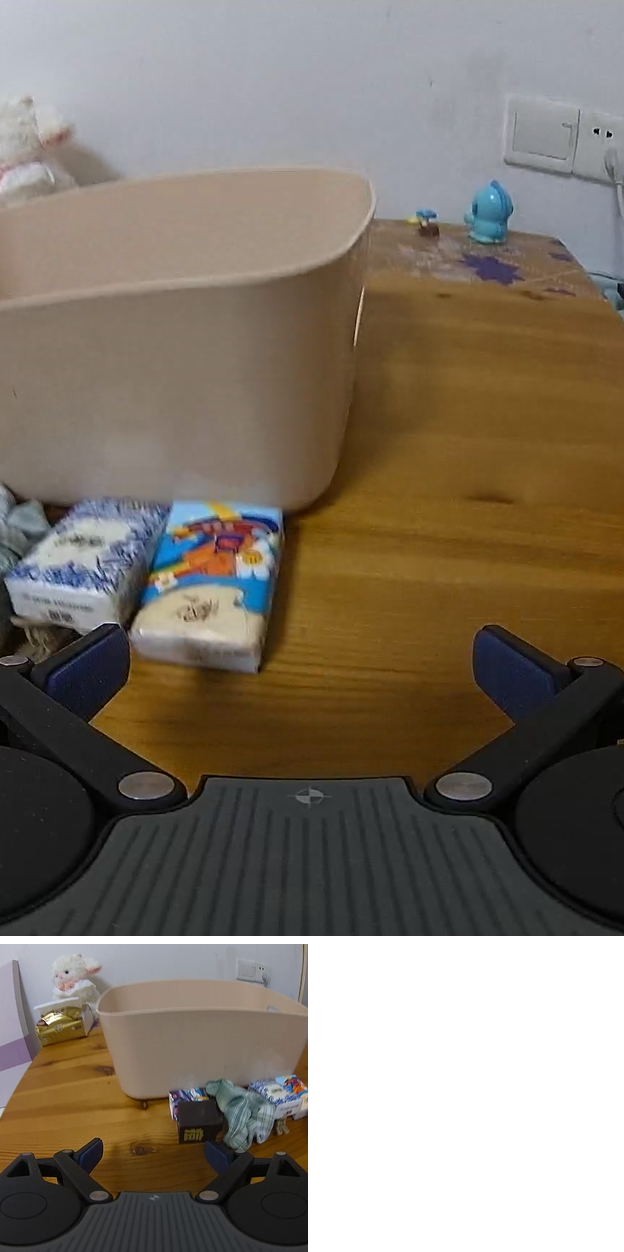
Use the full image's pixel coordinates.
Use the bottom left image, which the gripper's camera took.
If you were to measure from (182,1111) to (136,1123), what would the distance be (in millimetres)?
62

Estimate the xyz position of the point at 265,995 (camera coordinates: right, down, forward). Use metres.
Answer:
(0.218, -0.200, 0.279)

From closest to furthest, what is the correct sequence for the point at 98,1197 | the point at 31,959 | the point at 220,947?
the point at 98,1197 → the point at 31,959 → the point at 220,947

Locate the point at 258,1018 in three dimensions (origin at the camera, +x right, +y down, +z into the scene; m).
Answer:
(0.104, -0.079, 0.154)

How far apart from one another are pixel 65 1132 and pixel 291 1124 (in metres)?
0.288

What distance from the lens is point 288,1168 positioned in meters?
0.074

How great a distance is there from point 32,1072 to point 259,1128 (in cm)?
40.3

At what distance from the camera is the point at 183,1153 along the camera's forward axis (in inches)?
7.24

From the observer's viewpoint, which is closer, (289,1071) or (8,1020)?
(289,1071)

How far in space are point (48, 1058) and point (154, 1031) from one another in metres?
0.315

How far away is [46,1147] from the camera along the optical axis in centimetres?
19.8

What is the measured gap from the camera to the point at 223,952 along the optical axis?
0.492m

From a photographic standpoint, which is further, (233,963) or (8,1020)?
(233,963)

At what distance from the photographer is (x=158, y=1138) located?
0.200 meters

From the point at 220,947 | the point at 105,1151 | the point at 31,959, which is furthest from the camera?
the point at 220,947

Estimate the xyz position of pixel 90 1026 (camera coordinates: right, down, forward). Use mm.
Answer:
(-168, -187, 447)

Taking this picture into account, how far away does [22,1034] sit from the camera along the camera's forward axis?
49.0 cm

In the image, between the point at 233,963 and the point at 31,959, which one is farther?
the point at 233,963

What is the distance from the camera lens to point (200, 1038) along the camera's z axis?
0.169 m

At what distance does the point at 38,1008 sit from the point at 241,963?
70.6cm

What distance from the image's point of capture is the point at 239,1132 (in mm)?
158

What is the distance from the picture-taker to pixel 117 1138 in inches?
8.03

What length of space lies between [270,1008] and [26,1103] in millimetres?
474
